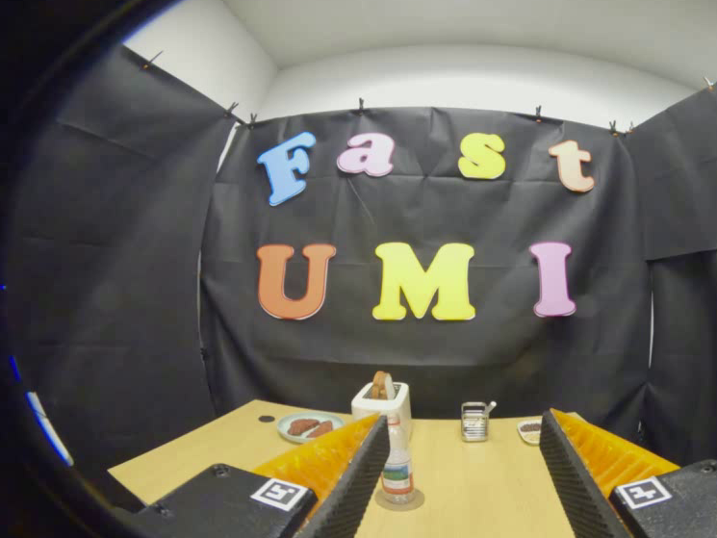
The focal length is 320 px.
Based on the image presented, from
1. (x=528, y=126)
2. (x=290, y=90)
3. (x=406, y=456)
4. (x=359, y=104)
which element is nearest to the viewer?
(x=406, y=456)

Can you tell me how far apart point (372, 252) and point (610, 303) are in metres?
0.911

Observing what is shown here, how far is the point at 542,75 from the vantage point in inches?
48.68

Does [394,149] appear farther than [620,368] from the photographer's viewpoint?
Yes

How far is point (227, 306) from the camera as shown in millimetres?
1252

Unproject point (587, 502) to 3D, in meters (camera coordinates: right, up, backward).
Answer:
(0.060, -0.082, -0.049)

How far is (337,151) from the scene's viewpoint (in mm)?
1336

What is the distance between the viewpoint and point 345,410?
101.8 cm

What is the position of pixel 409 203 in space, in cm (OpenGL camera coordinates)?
(18.3, 28.9, -118.2)

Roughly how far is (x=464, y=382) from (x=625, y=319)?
0.659m

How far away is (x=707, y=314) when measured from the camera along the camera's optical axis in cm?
50.6

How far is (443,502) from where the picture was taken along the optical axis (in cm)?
42.7

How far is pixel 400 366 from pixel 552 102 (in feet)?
5.211

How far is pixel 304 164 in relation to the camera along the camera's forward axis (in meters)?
1.364

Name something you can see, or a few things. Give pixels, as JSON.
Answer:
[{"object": "upright clear plastic bottle", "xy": [397, 469]}]

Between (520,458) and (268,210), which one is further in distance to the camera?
(268,210)

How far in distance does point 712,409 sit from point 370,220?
1.458 m

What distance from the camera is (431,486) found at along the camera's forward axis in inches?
19.46
